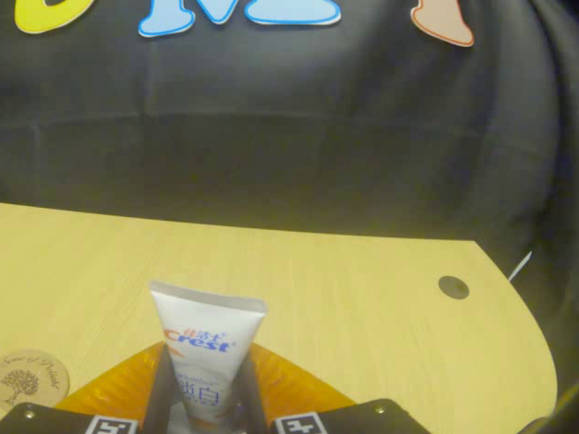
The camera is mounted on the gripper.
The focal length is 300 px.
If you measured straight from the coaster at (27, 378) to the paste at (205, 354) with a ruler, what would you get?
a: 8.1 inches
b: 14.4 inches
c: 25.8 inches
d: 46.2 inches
a: 8.1 inches

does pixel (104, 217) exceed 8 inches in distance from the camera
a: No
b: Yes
b: Yes

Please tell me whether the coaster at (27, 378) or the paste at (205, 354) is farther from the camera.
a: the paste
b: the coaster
b: the coaster

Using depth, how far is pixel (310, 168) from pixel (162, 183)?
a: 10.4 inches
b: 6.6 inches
a: 10.4 inches

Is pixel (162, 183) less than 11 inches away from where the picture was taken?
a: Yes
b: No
b: No

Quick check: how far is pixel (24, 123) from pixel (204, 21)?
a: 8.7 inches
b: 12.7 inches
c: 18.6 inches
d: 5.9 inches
c: 18.6 inches

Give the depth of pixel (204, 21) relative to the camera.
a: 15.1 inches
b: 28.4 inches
a: 15.1 inches

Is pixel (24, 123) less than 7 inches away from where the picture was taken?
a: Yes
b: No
b: No

